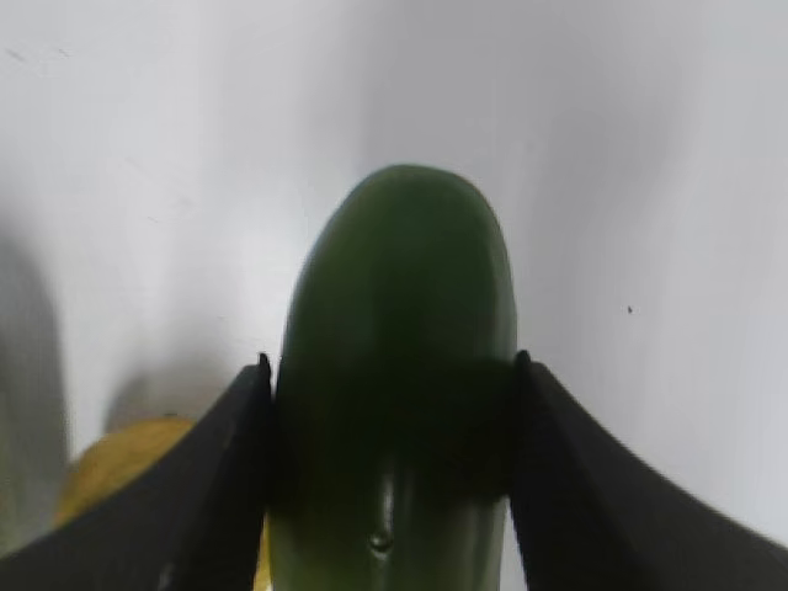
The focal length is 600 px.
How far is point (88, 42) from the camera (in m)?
0.211
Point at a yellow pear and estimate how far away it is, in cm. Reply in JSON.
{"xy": [152, 434], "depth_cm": 21.5}
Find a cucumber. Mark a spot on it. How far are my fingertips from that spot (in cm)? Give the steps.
Where the fingertips would meet: at (390, 399), depth ~ 12.1 cm
Cucumber: at (398, 363), depth ~ 9.5 cm
Ahead = object depth - fingertip depth = 9.5 - 12.1 = -2.6 cm
Right of the fingertips ~ 0.1 cm
Down from the fingertips ~ -1.1 cm
Total distance = sqrt(ahead**2 + right**2 + down**2) = sqrt((-2.6)**2 + 0.1**2 + (-1.1)**2) = 2.8 cm
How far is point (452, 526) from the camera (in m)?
0.098
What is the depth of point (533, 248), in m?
0.223
